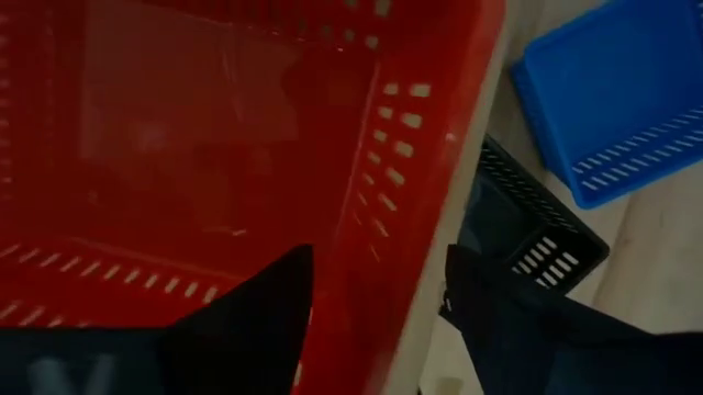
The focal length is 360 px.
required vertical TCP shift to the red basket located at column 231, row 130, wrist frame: Up: 2.9 cm.
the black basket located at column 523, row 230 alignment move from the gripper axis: Right: 12.8 cm; down: 6.7 cm.
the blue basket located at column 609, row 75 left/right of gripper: Right.
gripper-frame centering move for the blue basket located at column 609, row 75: Right: 17.7 cm; up: 5.4 cm.
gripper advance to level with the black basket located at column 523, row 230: 16.9 cm.
